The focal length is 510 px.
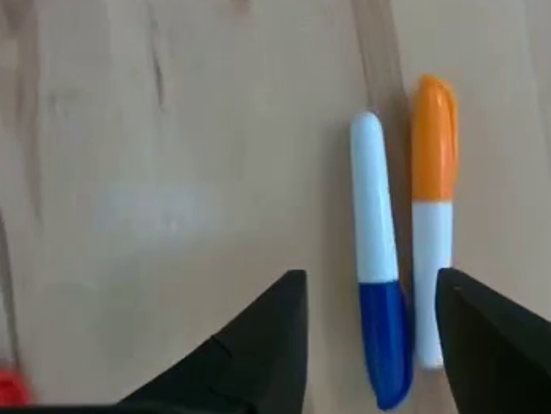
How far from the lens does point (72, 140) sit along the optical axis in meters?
0.164

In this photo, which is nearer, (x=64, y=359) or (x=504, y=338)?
(x=504, y=338)

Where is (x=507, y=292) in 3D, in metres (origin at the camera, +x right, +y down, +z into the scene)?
(0.075, 0.028, 0.160)

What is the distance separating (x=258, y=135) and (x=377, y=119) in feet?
0.123

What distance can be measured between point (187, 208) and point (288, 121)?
4.1cm

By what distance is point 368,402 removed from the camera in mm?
162

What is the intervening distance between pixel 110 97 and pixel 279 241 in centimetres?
6.8

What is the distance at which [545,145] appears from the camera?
16.0cm

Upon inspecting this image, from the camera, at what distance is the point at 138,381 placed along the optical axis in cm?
16.4

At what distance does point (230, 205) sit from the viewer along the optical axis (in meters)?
0.163

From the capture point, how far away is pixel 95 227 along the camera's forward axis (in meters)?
0.164

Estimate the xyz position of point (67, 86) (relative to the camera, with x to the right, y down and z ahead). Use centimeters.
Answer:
(-6.2, -3.6, 16.4)

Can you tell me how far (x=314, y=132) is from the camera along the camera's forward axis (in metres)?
0.162

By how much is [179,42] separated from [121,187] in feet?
0.158

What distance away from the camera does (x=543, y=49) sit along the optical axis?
160 mm

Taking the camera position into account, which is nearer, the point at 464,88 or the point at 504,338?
the point at 504,338

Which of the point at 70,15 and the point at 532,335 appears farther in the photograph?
the point at 70,15

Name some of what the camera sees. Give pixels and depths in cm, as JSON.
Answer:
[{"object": "blue marker", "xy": [374, 300], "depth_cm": 15.2}, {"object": "orange marker", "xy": [431, 205], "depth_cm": 15.1}]
